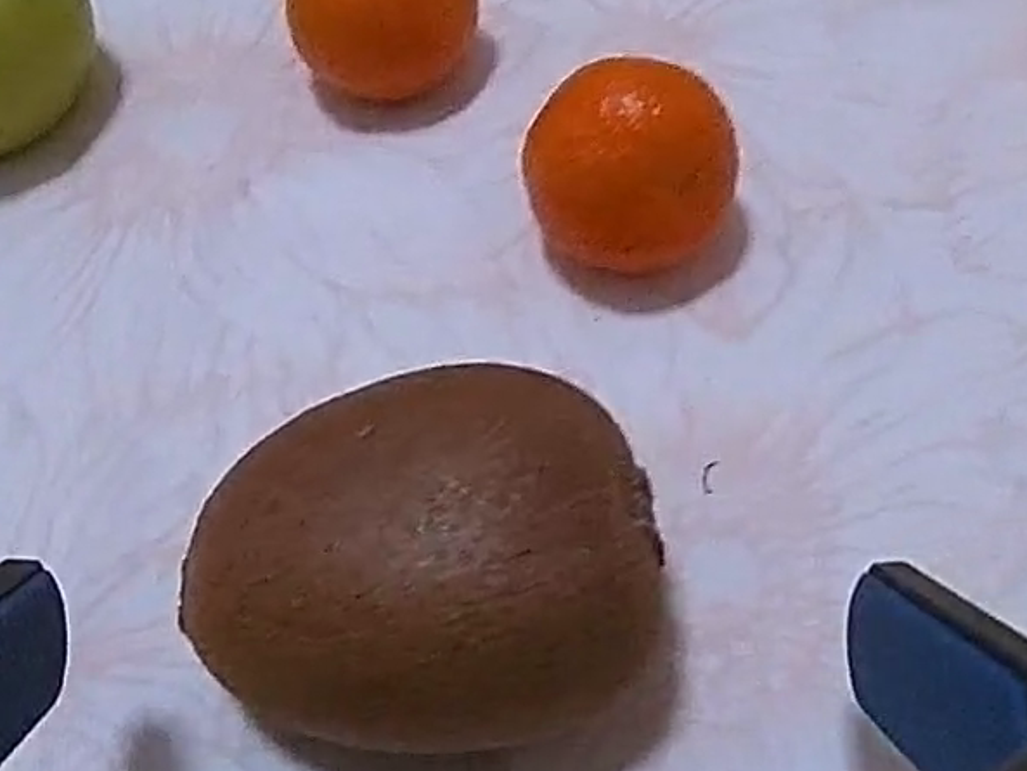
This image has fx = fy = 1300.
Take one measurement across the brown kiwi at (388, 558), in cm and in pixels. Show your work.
True size ≈ 4.8 cm
Opposite edges: (186, 558), (662, 558)
Size in pixels = 662 − 186 = 476 px
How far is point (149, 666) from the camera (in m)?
0.181
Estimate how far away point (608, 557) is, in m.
0.118
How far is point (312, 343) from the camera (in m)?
0.217
